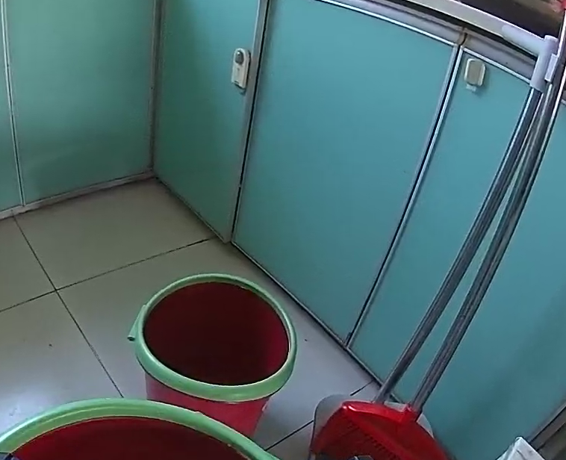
Of the surface at (355, 59) and the surface at (22, 42), the one nearer the lens is the surface at (355, 59).
The range from the camera to the surface at (194, 12) is 105.9 cm.
The surface at (14, 69) lies at roughly 96.4 cm from the camera.
